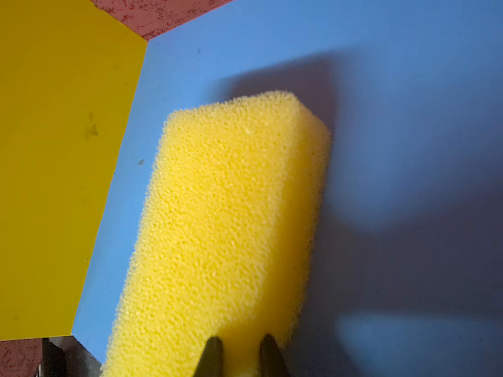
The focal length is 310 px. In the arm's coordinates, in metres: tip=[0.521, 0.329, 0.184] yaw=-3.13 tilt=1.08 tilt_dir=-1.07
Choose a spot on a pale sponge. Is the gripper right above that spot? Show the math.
Pale sponge: pixel (218, 271)
Going straight down, the gripper lands at: (269, 350)
Error right in the picture ≈ 0.002 m
Error up in the picture ≈ 0.022 m
Picture right, in the arm's axes = (cos(yaw), sin(yaw)) = (cos(-3.13), sin(-3.13)) = (-1.000, -0.012)
Picture up, in the arm's axes = (-sin(yaw), cos(yaw)) = (0.012, -1.000)
Move = error right * picture right + error up * picture up = 0.002 * (-1.000, -0.012) + 0.022 * (0.012, -1.000) = (-0.002, -0.022) m
Target = tip + move = (0.521, 0.329) + (-0.002, -0.022) = (0.519, 0.307) m
Distance to move = sqrt((-0.002)^2 + (-0.022)^2) = 0.022 m
Lined up (within 0.02 m)? 0.022 >= 0.02, so no
